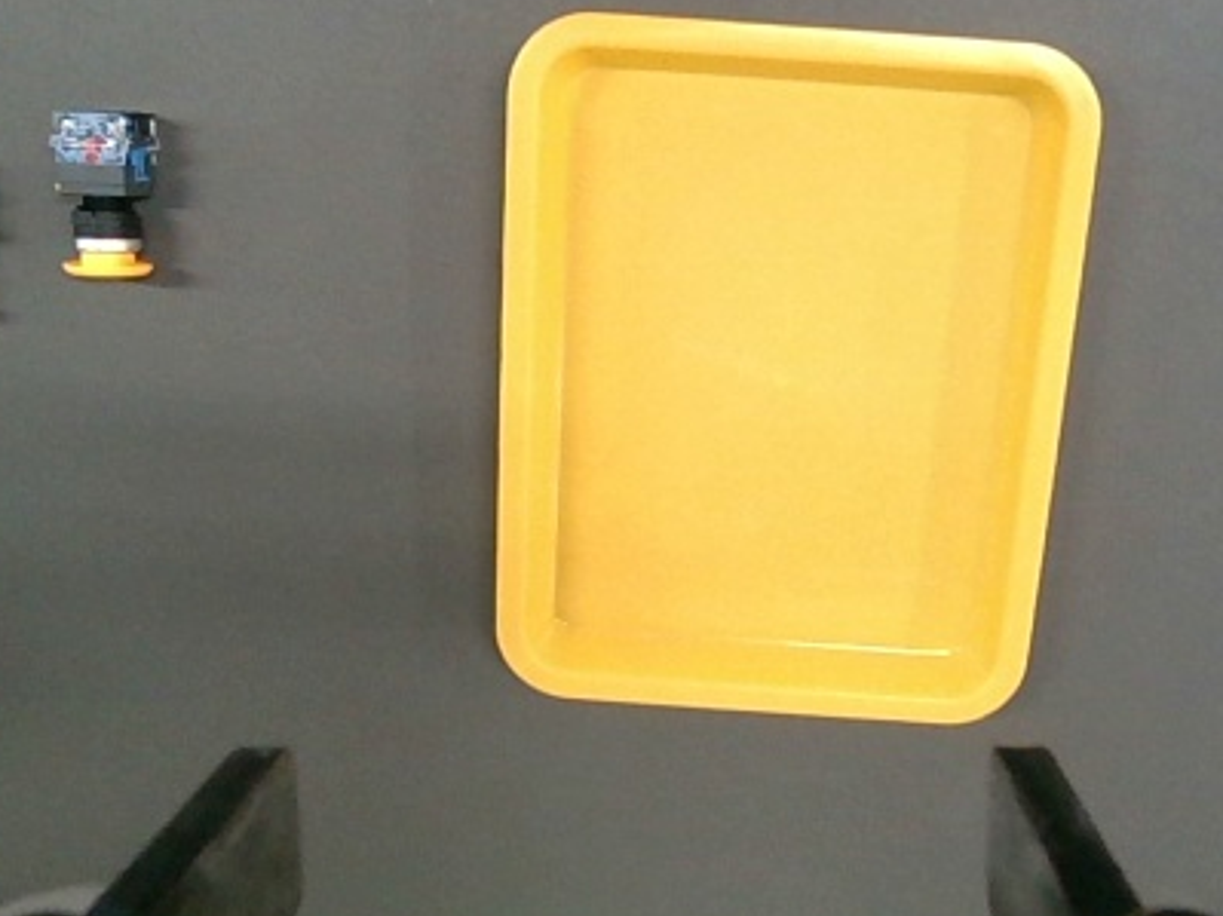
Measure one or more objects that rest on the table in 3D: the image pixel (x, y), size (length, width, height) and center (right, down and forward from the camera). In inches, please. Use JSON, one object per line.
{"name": "yellow plastic tray", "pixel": [789, 314], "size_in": [13.0, 10.4, 1.1], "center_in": [3.2, -1.4, 22.4]}

